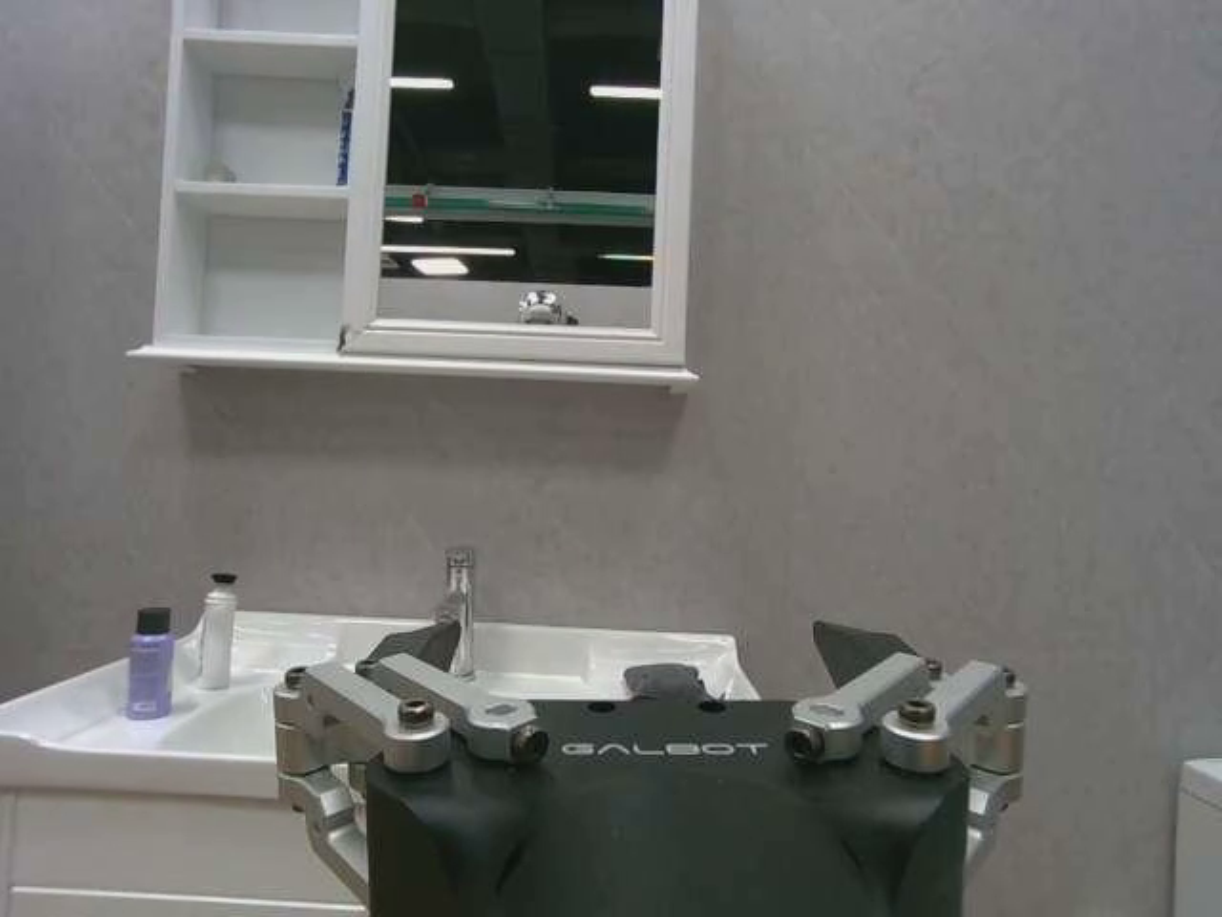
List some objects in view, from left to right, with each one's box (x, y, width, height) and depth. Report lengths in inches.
white sink: [0, 611, 758, 188], 29.3 in
purple bottle: [126, 608, 48, 112], 31.7 in
white mirror cabinet: [132, 0, 565, 390], 39.9 in
white bottle: [197, 573, 40, 117], 36.0 in
chrome faucet: [435, 546, 40, 132], 39.1 in
dark gray cloth: [624, 663, 88, 40], 36.1 in

